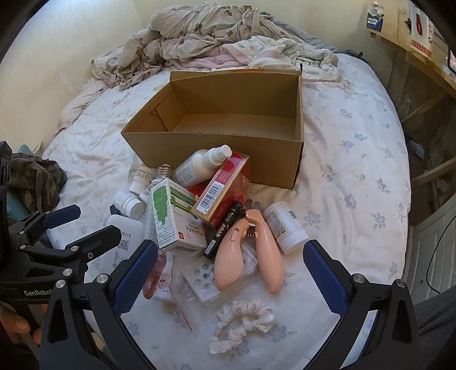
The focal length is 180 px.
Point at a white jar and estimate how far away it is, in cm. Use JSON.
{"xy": [285, 228], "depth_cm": 18.6}
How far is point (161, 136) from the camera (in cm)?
22.3
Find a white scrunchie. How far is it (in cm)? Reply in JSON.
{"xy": [242, 322], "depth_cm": 14.6}
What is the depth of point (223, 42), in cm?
56.5
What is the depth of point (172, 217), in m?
0.164
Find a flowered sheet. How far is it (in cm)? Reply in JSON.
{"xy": [356, 159], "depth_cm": 24.1}
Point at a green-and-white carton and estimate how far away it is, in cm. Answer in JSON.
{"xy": [171, 216], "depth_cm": 16.5}
